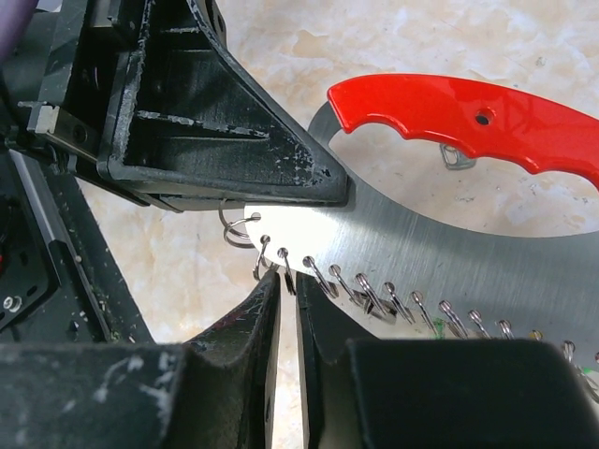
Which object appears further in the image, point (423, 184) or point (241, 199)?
point (423, 184)

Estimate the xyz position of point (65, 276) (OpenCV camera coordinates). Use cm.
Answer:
(-19.8, 4.1, 30.8)

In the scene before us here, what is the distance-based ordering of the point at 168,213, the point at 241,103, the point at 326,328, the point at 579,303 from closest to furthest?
the point at 326,328 → the point at 579,303 → the point at 241,103 → the point at 168,213

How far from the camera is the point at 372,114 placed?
0.138 meters

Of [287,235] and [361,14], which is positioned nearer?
[287,235]

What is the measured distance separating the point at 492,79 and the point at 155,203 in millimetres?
242

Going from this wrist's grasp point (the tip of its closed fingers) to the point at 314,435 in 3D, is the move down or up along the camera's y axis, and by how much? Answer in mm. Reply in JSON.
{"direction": "down", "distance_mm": 18}

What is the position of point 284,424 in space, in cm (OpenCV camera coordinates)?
(-0.9, 12.0, 22.2)

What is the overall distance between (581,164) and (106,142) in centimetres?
16.3

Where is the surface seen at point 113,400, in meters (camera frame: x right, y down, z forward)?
(-0.016, 0.015, 0.031)

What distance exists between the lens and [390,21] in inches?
11.84

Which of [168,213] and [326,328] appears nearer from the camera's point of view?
[326,328]

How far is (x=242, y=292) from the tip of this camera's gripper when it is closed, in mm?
118

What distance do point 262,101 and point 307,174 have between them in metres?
0.034

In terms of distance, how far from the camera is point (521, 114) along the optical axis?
13.0 cm

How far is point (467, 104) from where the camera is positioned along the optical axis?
0.134m

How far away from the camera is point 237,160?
0.136 metres

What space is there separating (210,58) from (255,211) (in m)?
0.064

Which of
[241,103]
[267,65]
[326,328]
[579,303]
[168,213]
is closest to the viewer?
[326,328]

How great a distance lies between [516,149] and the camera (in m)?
0.128

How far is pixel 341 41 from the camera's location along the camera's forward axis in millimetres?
309

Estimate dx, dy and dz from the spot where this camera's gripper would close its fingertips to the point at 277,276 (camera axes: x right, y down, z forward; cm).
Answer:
(-0.4, -0.2, -1.5)

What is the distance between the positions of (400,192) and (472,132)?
119mm

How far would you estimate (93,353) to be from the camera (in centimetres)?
3.3

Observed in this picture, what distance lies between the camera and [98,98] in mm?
133

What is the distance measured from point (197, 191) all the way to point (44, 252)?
0.266 m

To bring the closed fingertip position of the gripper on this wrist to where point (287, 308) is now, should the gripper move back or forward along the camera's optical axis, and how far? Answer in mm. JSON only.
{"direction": "forward", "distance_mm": 96}
